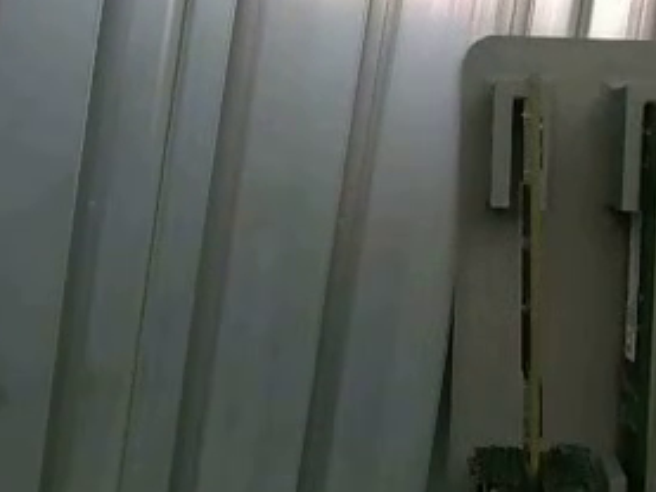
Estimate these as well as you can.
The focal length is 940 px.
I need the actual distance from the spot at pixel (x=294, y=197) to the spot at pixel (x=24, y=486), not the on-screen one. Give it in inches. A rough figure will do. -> 5 inches
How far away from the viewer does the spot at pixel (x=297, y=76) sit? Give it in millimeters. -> 288 millimeters
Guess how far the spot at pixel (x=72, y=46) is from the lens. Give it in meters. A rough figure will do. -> 0.30 meters
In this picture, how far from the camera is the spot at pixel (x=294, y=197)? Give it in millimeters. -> 291 millimeters
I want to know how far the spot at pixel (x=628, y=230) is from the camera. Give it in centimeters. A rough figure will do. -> 27 centimeters
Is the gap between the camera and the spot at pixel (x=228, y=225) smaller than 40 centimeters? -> yep
